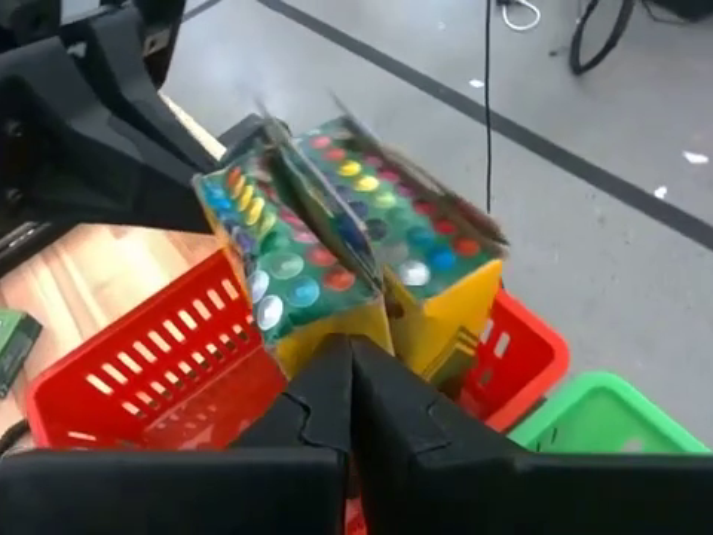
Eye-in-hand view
What is the depth value of the spot at (584,185)?
(A) 100 inches (B) 59 inches (C) 35 inches (D) 171 inches
=> B
The spot at (632,422) and the crayon box at pixel (342,240): distance?
(A) 3 inches (B) 2 inches (C) 4 inches
=> C
I'm wondering how far the spot at (418,187) is from the spot at (618,471).
(A) 2 inches (B) 4 inches
=> B
Give me the depth of the spot at (523,259).
(A) 21 inches (B) 13 inches (C) 54 inches (D) 33 inches
=> C
